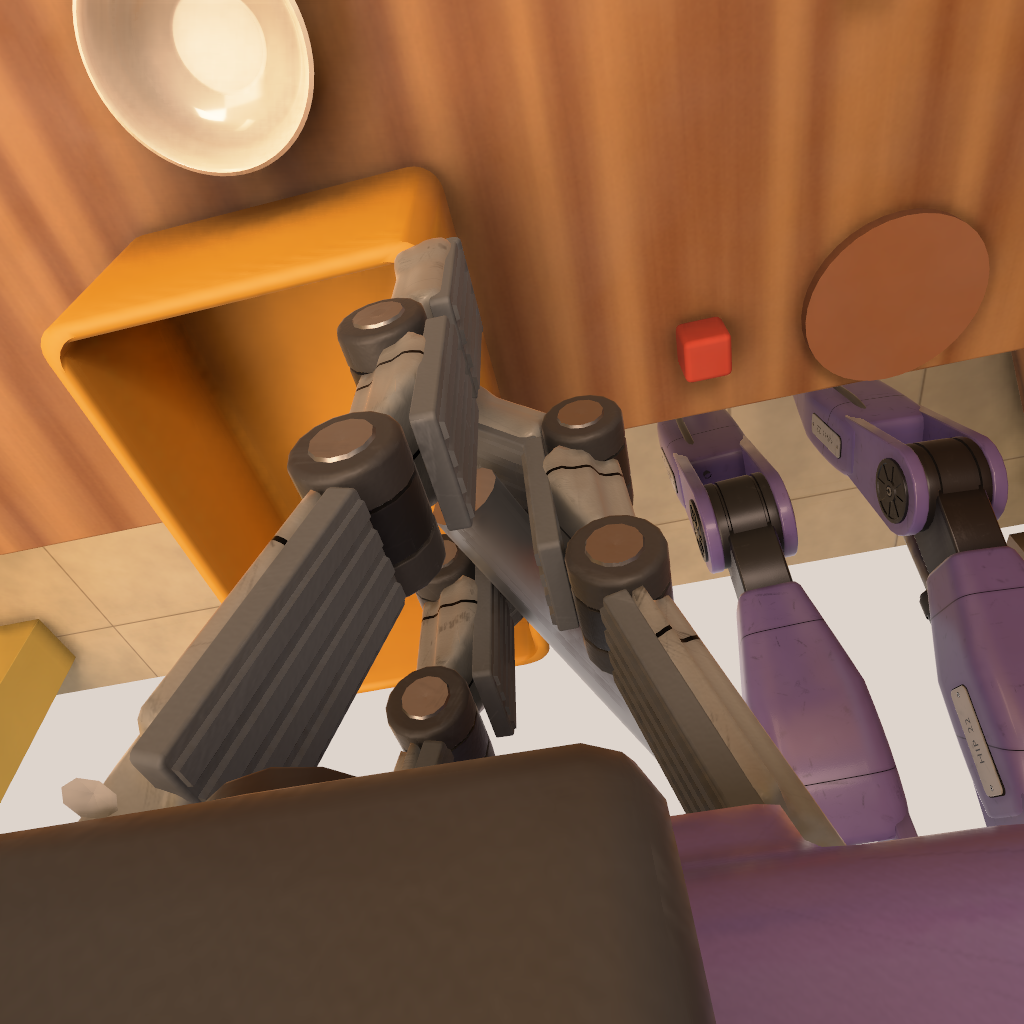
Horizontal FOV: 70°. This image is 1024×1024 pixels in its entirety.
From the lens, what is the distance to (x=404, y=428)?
0.333 feet

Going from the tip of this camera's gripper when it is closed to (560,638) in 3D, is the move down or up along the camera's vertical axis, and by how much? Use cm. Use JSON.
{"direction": "down", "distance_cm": 4.1}

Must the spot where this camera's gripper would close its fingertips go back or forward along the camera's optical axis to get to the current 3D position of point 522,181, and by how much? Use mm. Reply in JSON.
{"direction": "forward", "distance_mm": 152}

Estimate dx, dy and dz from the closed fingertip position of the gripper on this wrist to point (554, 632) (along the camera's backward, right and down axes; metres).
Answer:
(0.006, 0.011, 0.040)

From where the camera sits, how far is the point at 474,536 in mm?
131

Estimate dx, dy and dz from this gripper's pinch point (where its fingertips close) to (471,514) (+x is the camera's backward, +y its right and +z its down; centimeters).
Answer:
(4.9, -0.3, 1.6)

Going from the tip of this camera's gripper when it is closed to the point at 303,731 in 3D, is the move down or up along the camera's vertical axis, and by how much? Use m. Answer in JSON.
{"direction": "down", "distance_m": 0.039}

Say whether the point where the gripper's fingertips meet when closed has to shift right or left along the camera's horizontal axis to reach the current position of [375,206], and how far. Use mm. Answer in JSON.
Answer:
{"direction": "left", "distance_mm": 47}

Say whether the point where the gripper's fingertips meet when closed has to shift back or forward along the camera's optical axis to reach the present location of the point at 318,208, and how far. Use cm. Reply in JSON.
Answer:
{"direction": "forward", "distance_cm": 12.5}

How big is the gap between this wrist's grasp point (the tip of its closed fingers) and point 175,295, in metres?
0.149

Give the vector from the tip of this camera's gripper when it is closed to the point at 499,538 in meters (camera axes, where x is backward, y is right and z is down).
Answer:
(0.021, 0.000, 0.020)

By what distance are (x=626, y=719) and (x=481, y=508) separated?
70mm

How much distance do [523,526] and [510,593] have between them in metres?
0.015

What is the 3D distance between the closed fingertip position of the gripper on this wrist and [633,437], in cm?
114.1

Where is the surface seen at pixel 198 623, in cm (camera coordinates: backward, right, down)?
(-153.3, -65.6, 23.3)

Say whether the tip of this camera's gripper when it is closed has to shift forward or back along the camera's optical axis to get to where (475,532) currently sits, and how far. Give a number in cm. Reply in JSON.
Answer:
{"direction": "back", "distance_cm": 2.3}

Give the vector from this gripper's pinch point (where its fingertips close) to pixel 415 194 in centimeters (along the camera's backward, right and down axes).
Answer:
(-11.5, -3.3, -10.1)

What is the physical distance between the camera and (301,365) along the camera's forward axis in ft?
1.133

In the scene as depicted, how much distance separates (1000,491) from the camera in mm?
693
